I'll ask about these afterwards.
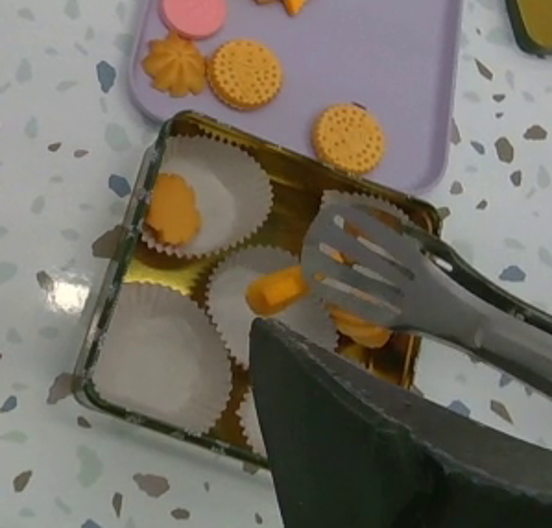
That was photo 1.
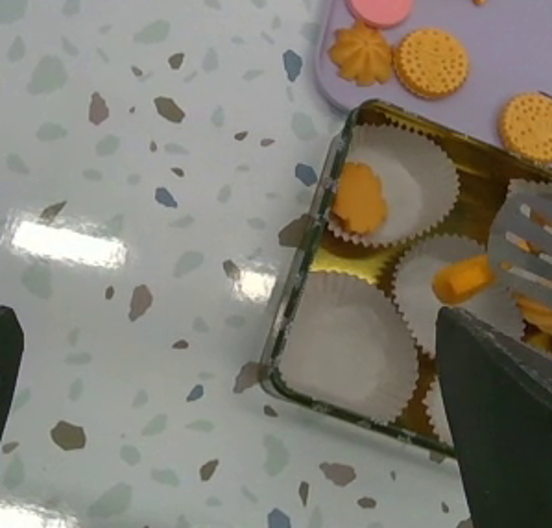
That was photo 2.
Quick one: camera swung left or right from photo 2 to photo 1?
right
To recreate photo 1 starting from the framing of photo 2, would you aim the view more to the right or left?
right
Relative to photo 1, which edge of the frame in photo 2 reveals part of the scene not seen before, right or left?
left
